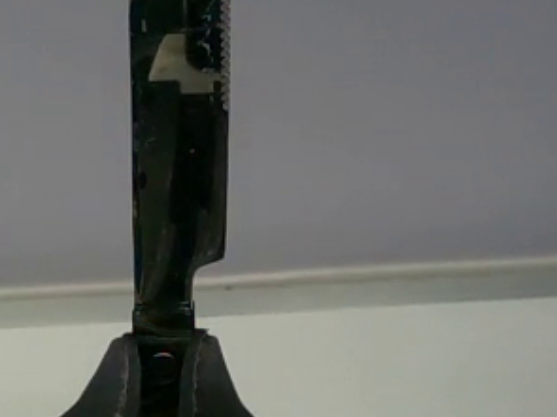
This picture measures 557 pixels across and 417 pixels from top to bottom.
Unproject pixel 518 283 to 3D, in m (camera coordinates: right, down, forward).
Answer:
(0.149, 0.048, 0.484)

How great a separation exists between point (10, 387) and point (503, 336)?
0.952 feet

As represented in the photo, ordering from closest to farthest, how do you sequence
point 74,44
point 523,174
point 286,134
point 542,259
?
1. point 74,44
2. point 286,134
3. point 523,174
4. point 542,259

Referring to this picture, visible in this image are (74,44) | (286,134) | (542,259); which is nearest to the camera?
(74,44)

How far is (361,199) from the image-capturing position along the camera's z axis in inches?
17.65

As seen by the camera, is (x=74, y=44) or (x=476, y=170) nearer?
(x=74, y=44)

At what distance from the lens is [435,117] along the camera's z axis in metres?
0.407

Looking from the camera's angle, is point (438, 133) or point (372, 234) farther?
point (372, 234)

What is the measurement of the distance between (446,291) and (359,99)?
152 millimetres

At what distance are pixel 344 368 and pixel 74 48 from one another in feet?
0.753

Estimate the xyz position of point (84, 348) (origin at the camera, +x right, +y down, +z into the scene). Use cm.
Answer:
(-11.7, 8.4, 43.6)

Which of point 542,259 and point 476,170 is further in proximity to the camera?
point 542,259

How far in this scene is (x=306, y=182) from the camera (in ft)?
1.425

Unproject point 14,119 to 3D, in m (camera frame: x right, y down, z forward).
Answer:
(-0.138, -0.046, 0.381)

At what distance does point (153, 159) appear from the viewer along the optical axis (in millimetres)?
120

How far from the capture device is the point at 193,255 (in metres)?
0.127

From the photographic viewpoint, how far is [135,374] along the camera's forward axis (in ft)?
0.387

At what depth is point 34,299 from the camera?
471mm

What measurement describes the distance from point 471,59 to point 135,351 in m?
0.293

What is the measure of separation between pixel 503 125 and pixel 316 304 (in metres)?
0.151

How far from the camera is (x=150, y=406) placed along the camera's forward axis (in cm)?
10.9

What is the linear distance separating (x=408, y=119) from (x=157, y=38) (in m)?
0.304

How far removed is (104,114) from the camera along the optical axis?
1.263 ft
